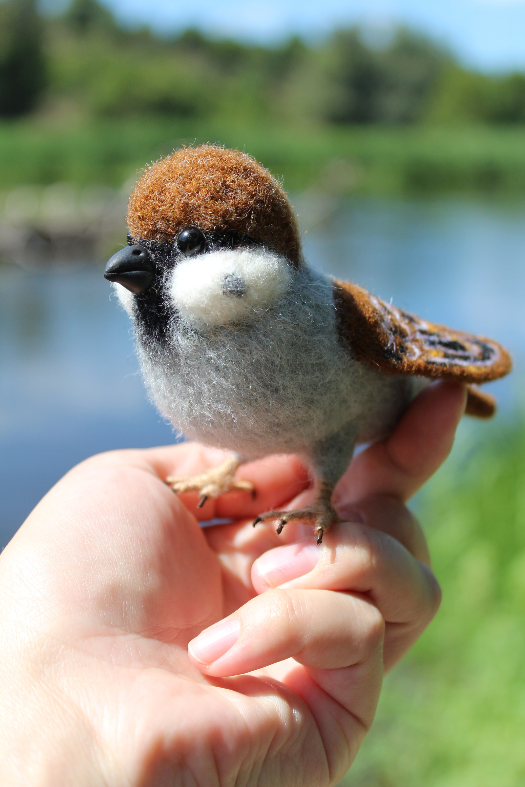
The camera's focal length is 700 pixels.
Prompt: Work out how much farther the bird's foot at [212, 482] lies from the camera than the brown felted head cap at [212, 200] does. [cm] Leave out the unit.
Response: 5.8

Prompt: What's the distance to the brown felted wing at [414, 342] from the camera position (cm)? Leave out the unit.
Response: 18.3

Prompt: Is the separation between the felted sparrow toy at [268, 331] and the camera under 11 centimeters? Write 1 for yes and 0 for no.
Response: 0

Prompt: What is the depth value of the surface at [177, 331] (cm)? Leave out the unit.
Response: 15.3

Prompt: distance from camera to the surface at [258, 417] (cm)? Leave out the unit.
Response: 16.0

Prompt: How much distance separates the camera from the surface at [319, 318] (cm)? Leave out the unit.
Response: 16.4

